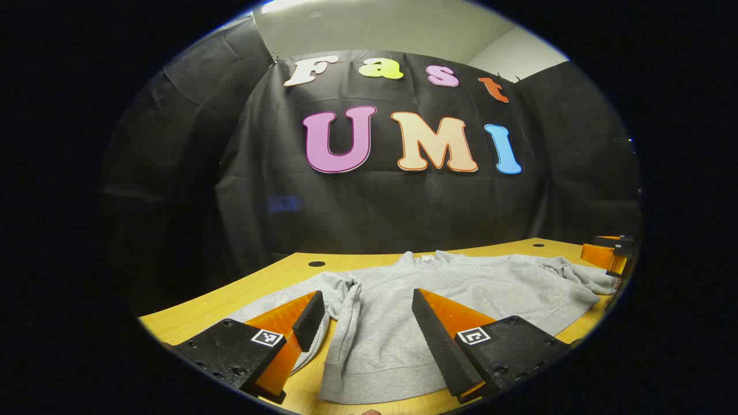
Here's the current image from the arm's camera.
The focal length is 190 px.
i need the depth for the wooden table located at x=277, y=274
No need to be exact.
43 centimetres
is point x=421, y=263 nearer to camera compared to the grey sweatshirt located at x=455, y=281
No
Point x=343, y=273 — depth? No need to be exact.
41 centimetres
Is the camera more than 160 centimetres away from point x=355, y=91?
No
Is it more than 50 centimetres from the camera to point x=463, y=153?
Yes
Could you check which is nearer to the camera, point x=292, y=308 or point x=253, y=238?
Point x=292, y=308
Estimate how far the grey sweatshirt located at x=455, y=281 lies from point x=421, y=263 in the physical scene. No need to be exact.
15 centimetres
